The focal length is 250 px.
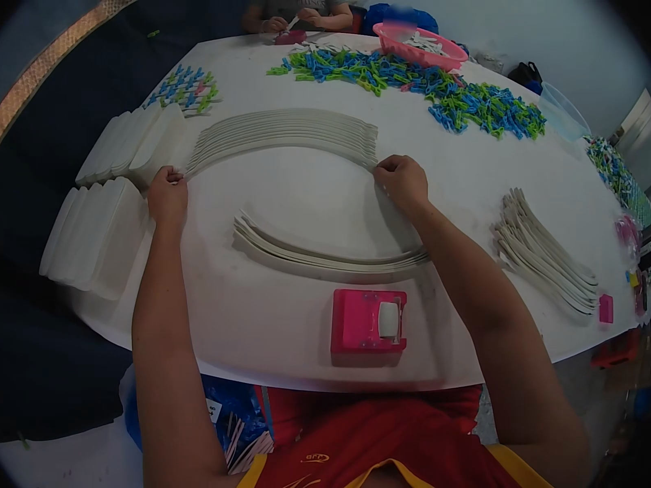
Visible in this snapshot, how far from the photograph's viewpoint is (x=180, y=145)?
50.2cm

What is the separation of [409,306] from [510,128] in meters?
0.703

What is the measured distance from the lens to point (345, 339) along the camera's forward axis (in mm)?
337

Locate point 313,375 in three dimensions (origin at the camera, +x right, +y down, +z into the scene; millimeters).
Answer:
(-17, 205, 349)

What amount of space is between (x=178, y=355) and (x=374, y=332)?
268 mm

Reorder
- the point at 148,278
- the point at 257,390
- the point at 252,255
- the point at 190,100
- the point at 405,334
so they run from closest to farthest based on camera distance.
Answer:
the point at 148,278, the point at 405,334, the point at 252,255, the point at 257,390, the point at 190,100

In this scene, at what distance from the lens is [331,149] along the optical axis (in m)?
0.490

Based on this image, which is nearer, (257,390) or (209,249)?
(209,249)

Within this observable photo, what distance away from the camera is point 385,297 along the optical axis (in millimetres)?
363

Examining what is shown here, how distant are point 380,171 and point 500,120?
0.539 metres

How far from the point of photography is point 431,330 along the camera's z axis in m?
0.373

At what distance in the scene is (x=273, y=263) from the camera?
405 mm

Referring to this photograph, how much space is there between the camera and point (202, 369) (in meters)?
0.343

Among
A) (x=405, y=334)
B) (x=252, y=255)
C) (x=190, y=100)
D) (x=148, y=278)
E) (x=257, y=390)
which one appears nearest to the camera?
(x=148, y=278)

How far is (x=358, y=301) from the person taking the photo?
0.358m

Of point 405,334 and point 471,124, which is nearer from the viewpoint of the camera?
point 405,334

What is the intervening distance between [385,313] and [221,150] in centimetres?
45.0

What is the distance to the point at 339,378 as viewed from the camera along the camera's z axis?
0.349 m

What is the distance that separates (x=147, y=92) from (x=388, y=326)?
3.303 ft

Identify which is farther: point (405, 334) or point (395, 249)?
point (395, 249)

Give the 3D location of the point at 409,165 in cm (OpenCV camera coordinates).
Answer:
(14.7, -13.6, 40.4)

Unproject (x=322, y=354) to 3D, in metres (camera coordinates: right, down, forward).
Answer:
(-0.004, 0.171, 0.359)

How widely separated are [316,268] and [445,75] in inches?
27.63
